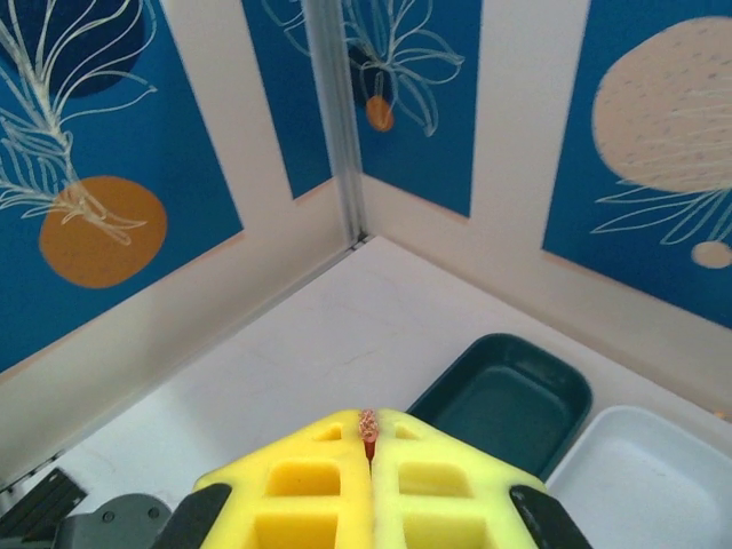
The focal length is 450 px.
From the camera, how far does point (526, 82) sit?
531 mm

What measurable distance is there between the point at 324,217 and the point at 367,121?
0.701ft

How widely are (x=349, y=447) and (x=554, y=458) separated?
1.657ft

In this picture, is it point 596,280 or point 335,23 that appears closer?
point 596,280

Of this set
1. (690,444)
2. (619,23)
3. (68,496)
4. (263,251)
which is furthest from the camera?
(263,251)

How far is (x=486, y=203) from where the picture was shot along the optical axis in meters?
0.68

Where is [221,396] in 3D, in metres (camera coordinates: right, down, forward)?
(-0.215, 0.183, 0.675)

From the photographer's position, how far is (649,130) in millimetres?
463

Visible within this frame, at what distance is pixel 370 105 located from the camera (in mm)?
746

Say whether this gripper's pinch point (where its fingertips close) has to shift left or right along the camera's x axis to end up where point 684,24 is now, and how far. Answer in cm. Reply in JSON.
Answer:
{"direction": "right", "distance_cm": 28.5}

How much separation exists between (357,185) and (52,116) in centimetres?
51.0

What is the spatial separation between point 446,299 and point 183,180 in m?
0.46

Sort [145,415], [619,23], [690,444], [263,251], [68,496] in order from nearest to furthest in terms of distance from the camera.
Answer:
1. [619,23]
2. [690,444]
3. [68,496]
4. [145,415]
5. [263,251]

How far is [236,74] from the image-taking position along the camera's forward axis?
0.64 metres

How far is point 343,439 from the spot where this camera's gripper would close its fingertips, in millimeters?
16

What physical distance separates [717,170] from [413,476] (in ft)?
1.70

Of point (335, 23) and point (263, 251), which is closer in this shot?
point (335, 23)

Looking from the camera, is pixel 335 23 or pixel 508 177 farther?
pixel 335 23

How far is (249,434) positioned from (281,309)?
0.24 m

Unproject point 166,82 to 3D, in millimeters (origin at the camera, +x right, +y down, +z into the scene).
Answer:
(-257, -250, 581)

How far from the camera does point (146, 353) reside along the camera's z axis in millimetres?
734

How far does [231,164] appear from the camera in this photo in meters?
0.70

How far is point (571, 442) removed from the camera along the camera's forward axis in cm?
56.2

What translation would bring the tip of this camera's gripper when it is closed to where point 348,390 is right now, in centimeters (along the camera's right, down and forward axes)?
(-2.4, 13.7, 56.6)

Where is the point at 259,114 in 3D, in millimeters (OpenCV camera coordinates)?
(-162, -248, 696)

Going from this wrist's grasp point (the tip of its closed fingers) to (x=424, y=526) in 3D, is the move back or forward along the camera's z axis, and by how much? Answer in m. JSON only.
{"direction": "back", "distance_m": 0.034}

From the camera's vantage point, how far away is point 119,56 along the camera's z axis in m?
0.53
